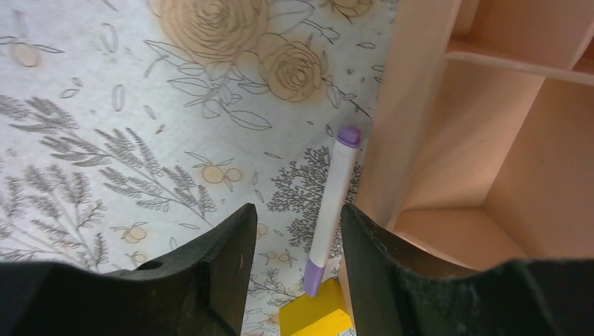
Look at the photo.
Input: Along the approach direction, how far is the marker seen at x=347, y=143 past the fingertips?
Output: ~2.6 centimeters
Input: whats the distance to the yellow block from the gripper fingers
Output: ~9.8 centimeters
Input: left/right distance from the fingertips to the marker
Output: 2.5 centimeters to the right
